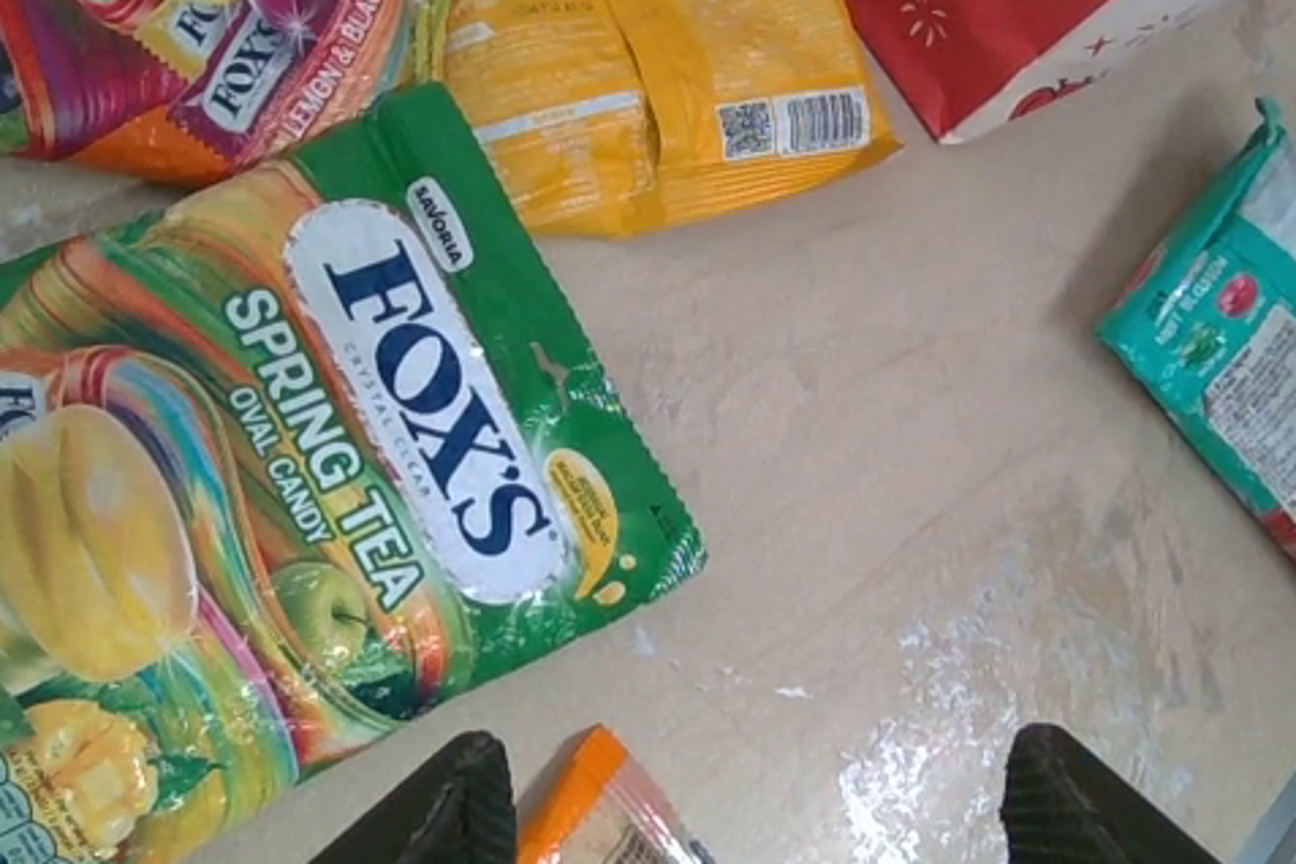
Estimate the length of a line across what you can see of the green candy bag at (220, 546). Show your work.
Actual span ≈ 12.0 cm
Edges: (49, 248), (342, 757)
Span in the image = √((342 − 49)² + (757 − 248)²) = 587 px
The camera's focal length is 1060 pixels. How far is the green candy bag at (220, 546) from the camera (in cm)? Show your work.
Depth = focal length × actual span / span in the image = 1060 × 12.0 / 587 = 21.7 cm
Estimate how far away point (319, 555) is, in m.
0.217
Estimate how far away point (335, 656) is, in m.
0.216
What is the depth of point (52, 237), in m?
0.238
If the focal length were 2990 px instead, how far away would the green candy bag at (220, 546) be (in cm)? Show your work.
Depth = focal length × actual span / span in the image = 2990 × 12.0 / 587 = 61.1 cm
